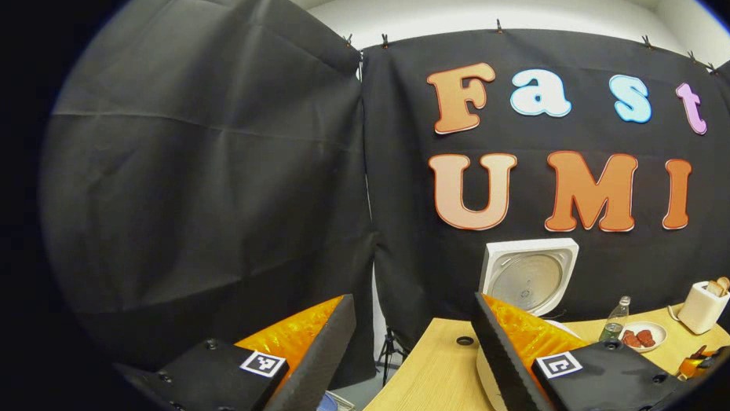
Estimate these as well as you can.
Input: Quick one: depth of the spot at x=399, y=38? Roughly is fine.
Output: The camera is 997 millimeters from the spot at x=399, y=38.
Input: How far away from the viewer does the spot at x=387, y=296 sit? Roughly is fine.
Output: Somewhere near 1096 millimeters.
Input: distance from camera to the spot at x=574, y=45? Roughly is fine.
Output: 544 millimeters or so.
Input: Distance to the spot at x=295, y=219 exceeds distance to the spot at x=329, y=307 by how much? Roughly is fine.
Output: Approximately 612 millimeters.
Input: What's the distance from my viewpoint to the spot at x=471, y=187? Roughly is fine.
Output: The spot at x=471, y=187 sits about 854 millimeters away.
